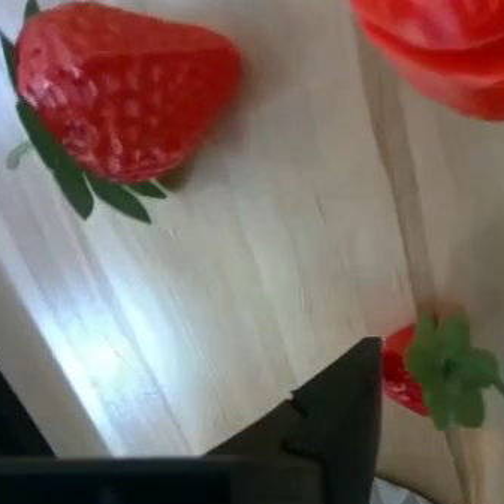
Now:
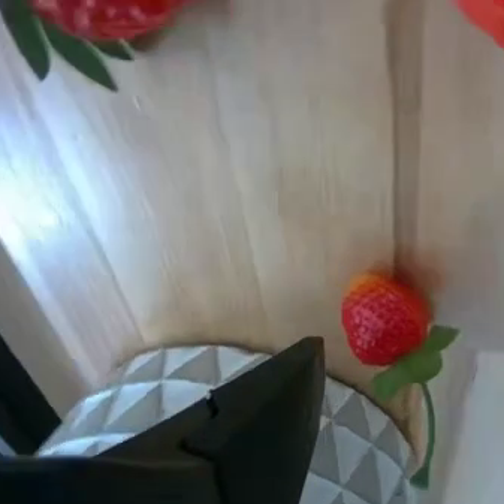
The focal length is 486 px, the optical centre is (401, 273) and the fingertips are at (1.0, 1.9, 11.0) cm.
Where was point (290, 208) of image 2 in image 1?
[316, 303]
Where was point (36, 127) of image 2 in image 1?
[93, 271]
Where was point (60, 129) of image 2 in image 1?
[111, 266]
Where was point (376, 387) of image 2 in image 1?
[435, 488]
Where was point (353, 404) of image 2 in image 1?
out of view
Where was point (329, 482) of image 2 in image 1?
out of view
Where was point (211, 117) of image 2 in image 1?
[236, 234]
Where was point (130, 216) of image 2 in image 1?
[174, 334]
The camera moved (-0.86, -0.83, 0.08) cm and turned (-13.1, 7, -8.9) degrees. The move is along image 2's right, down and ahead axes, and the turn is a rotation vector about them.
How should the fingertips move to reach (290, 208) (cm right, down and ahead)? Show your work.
Same point in image 1: (316, 303)
Lens distortion: small
Without the rotation = (316, 303) rotated by (13.1, -7, 8.9) degrees = (256, 172)
Parallax in y = 172 − 208 = -36 px
Pixels from centre = 172 − 273 = -101 px
Depth = (focal length × move down − pixels from centre × move ahead) ÷ parallax = (486 × (-0.83) − (-101) × 0.08) ÷ (-36) = (-403.38 − (-8.08)) ÷ (-36) = -395.3 ÷ (-36) = 11.0 cm
Right of the camera = (x − centre x) × depth ÷ focal length = (290 − 401) × 11.0 ÷ 486 = -2.5 cm
Down from the camera = (y − centre y) × depth ÷ focal length = (208 − 273) × 11.0 ÷ 486 = -1.5 cm
Offset = (right, down, depth) − fingertips = (-2.5, -1.5, 11.0) − (1.0, 1.9, 11.0) = (-3.5, -3.4, 0.0) cm
Between the fingers? no
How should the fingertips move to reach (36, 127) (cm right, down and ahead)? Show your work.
Same point in image 1: (93, 271)
Lens distortion: small
Without the rotation = (93, 271) rotated by (13.1, -7, 8.9) degrees = (1, 92)
Parallax in x = 1 − 36 = -35 px
Pixels from centre = 1 − 401 = -400 px
Depth = (focal length × move right − pixels from centre × move ahead) ÷ parallax = (486 × (-0.86) − (-400) × 0.08) ÷ (-35) = (-417.96 − (-32)) ÷ (-35) = -385.96 ÷ (-35) = 11.0 cm
Right of the camera ≈ -8.4 cm
Down from the camera ≈ -3.4 cm
Offset = (right, down, depth) − fingertips = (-8.4, -3.4, 11.0) − (1.0, 1.9, 11.0) = (-9.4, -5.3, 0.0) cm
Between the fingers? no
